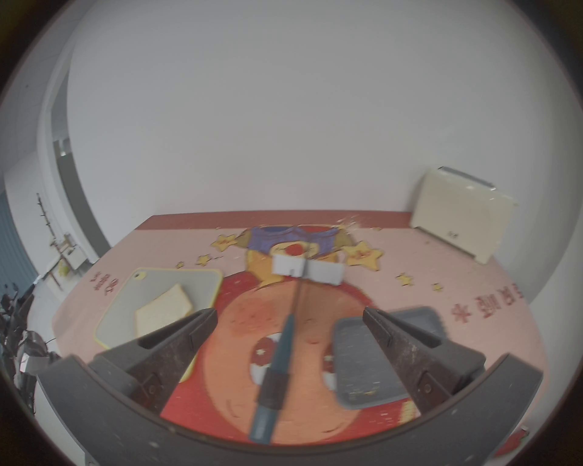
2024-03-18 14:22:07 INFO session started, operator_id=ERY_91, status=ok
1. How far is the grey plate at (x=371, y=357) from me, looking through this camera?
5.5 in
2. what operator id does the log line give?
ERY_91
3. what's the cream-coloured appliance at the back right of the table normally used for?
toasting
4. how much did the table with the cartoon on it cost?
can't tell from the photo
5. For point (x=241, y=182) and point (x=164, y=279), whose distance to the camera is larger?
point (x=241, y=182)
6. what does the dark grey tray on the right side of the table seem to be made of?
it looks like it's made of plastic.
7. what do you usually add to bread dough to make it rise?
yeast
